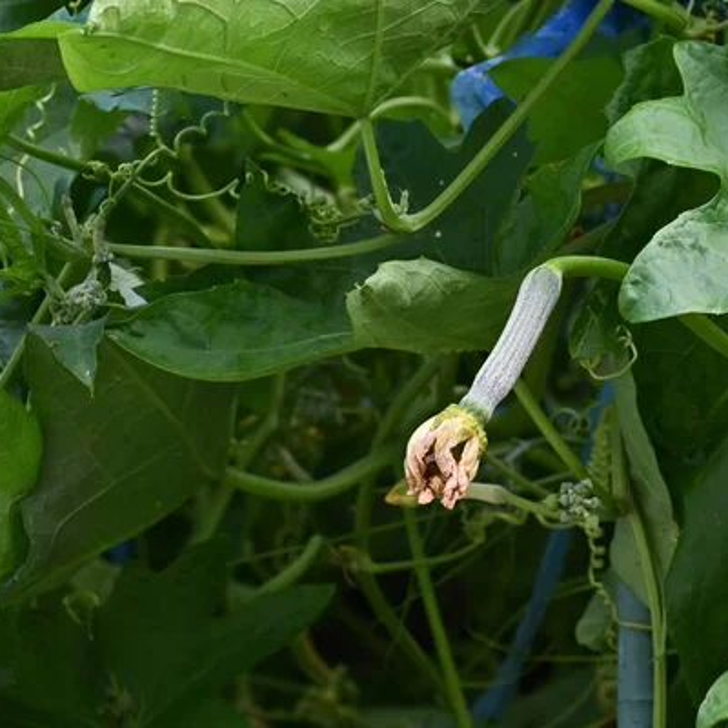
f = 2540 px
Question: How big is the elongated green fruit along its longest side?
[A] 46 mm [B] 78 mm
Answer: [B]

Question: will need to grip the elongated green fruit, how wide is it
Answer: 16 mm

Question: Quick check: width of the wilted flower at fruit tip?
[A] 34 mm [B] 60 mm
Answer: [A]

